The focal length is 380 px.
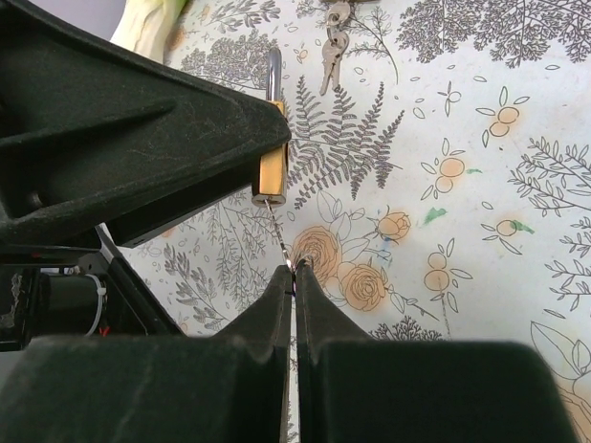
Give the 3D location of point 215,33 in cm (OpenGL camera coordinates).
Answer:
(-8.0, 18.8, -37.6)

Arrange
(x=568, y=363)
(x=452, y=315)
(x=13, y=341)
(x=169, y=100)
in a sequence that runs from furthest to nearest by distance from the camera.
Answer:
(x=13, y=341), (x=452, y=315), (x=568, y=363), (x=169, y=100)

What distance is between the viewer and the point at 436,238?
7.78 inches

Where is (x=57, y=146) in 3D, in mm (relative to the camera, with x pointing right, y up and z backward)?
(-65, 21, -103)

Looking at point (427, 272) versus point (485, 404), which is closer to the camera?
point (485, 404)

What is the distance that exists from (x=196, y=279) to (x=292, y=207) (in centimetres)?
10.9

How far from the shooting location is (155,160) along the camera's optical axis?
110 mm

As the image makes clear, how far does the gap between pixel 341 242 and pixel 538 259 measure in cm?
10.5

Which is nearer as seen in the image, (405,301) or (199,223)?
(405,301)

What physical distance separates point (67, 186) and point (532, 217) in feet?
0.612

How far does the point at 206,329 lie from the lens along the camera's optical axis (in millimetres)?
290

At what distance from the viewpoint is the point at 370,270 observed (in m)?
0.217

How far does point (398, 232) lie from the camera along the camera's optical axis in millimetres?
211

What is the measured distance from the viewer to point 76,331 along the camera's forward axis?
0.357m

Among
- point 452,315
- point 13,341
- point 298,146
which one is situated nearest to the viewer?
point 452,315

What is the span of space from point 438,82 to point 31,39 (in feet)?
0.637

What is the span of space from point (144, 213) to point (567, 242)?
7.11 inches

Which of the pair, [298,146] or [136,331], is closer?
[298,146]

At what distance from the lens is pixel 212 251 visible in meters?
0.306

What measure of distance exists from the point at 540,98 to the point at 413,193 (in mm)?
76

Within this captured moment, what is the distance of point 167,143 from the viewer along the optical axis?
4.40 inches

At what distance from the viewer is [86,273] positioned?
1.386 feet

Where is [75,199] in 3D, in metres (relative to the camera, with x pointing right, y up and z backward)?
(-0.058, 0.006, -0.099)
